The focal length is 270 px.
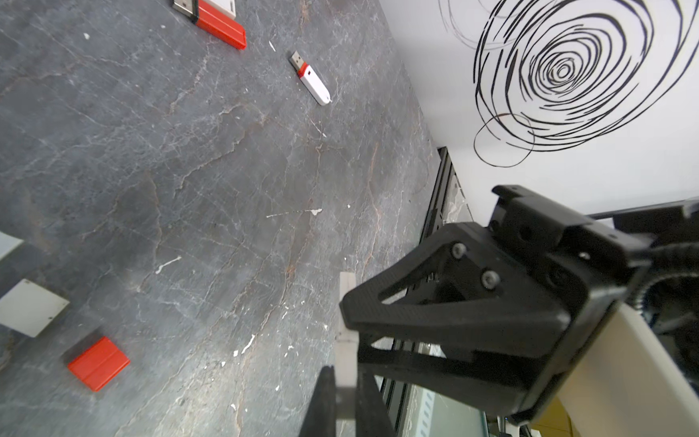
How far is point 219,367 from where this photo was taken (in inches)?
6.58

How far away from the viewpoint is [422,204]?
0.49 m

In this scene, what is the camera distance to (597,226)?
0.11 meters

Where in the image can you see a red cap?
(98, 364)

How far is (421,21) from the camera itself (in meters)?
0.53

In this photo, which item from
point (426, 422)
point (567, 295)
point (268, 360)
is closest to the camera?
point (567, 295)

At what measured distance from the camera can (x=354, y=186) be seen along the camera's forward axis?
12.74 inches

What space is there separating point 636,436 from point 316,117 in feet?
0.97

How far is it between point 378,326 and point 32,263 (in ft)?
0.50

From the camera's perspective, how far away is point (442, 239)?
0.14 metres

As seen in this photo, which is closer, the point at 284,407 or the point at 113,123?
the point at 113,123

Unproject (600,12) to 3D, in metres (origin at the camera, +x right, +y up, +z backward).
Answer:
(0.402, 0.308, -0.446)

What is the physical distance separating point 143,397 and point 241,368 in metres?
0.06

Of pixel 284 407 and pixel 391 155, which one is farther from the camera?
pixel 391 155

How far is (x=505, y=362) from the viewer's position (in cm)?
11.7

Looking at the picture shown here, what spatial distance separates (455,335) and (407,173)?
37.9 centimetres

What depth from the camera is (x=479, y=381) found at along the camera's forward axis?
0.11 m

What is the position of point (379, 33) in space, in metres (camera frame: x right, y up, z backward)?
(0.050, 0.292, -0.462)
